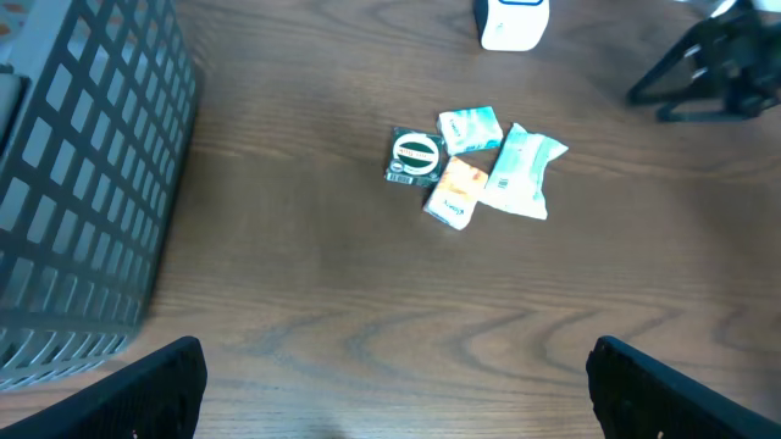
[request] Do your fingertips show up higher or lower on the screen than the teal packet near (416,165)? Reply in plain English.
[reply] In the frame, the fingertips appear lower than the teal packet near (416,165).
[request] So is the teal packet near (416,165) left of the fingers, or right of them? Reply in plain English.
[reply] Relative to my fingers, the teal packet near (416,165) is on my right.
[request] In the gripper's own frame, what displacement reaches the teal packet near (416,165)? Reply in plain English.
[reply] The TCP reaches the teal packet near (416,165) after a tool-frame translation of 0.027 m to the right, 0.077 m down and 0.384 m forward.
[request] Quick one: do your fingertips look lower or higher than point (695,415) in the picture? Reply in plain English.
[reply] The fingertips are higher in the picture.
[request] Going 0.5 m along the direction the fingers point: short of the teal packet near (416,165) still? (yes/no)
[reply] No.
